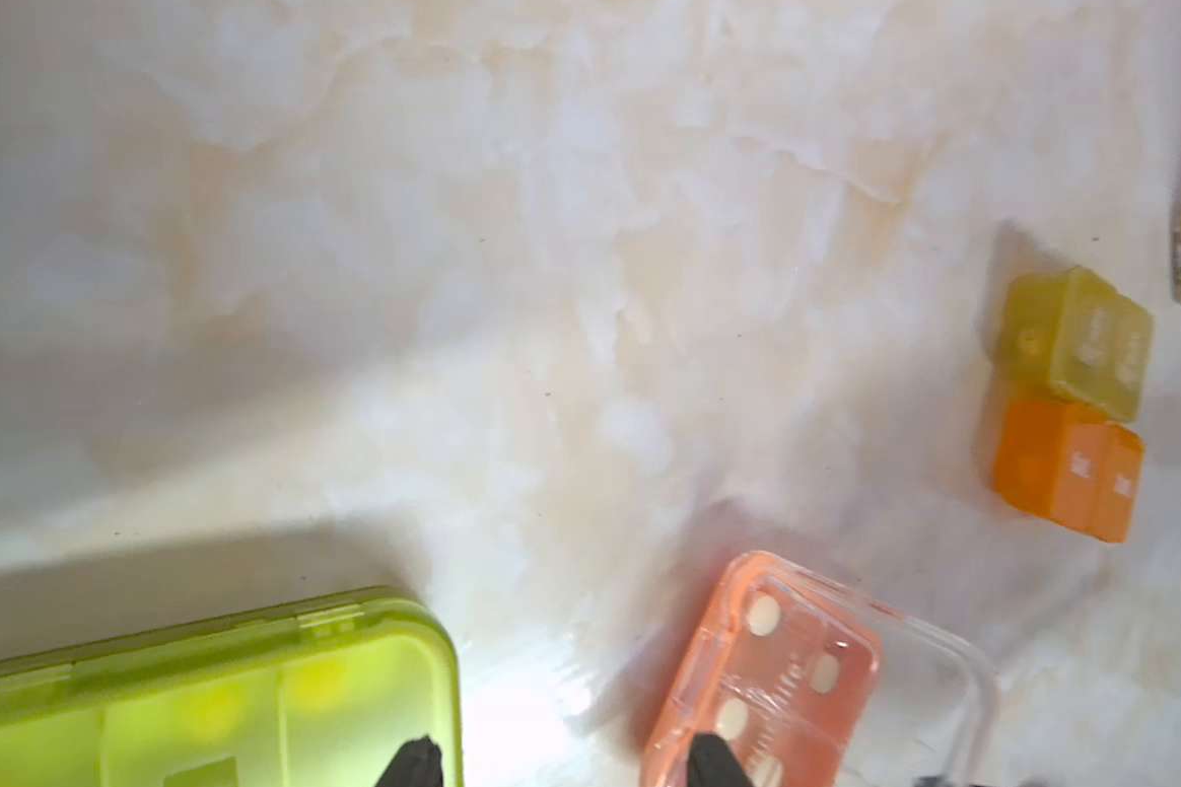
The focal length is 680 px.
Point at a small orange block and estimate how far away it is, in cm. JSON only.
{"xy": [1070, 456], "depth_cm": 25.0}
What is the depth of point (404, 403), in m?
0.155
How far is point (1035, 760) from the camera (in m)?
0.293
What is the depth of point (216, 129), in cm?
13.3
